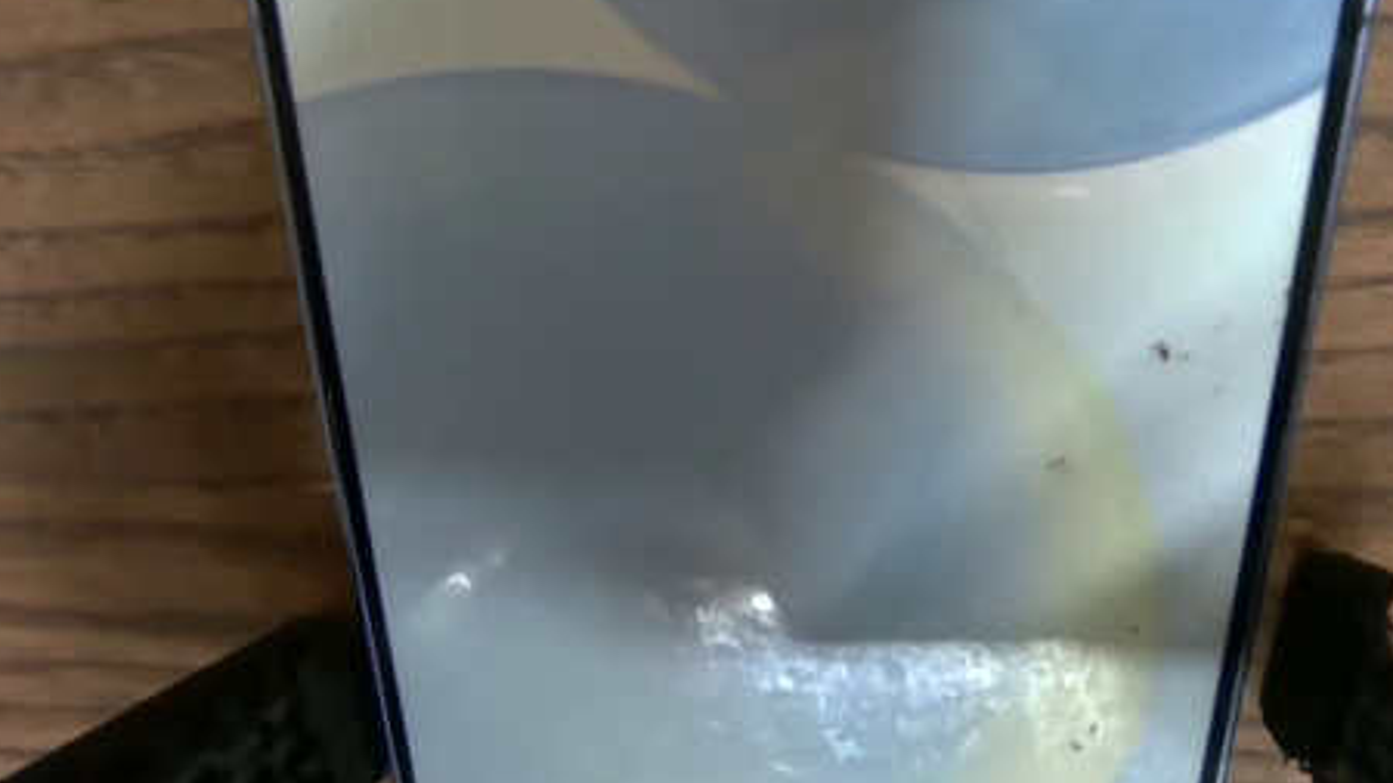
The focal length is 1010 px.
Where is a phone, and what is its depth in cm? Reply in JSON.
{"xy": [815, 116], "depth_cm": 6.7}
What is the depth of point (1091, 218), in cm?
7.0
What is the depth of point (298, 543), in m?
0.09
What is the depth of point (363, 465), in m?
0.08
